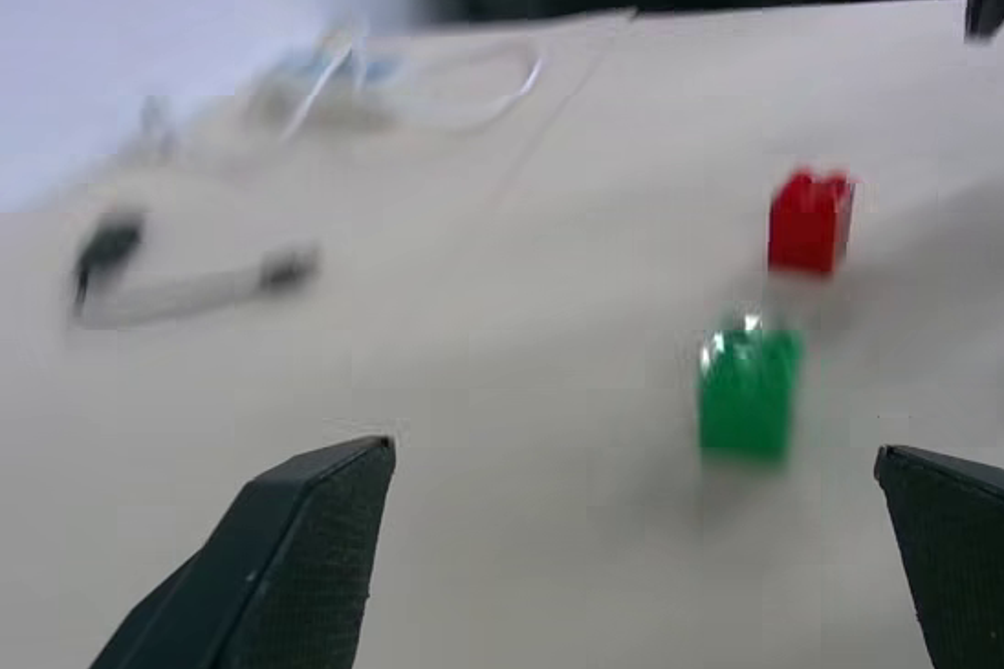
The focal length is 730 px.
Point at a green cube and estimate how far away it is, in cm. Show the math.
Location: (752, 361)
Endpoints: (699, 379), (793, 393)
Apparent size = √((793 − 699)² + (393 − 379)²) = 95 px
Physical size ≈ 3.3 cm
Depth = focal length × physical size ÷ apparent size = 730 × 3.3 ÷ 95 = 25.4 cm
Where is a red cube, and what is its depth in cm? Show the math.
Location: (812, 206)
Endpoints: (805, 269), (814, 175)
Apparent size = √((814 − 805)² + (269 − 175)²) = 94 px
Physical size ≈ 4.6 cm
Depth = focal length × physical size ÷ apparent size = 730 × 4.6 ÷ 94 = 35.7 cm
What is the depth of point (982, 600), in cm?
7.6
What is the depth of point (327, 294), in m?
0.408
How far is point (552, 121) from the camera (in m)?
0.580
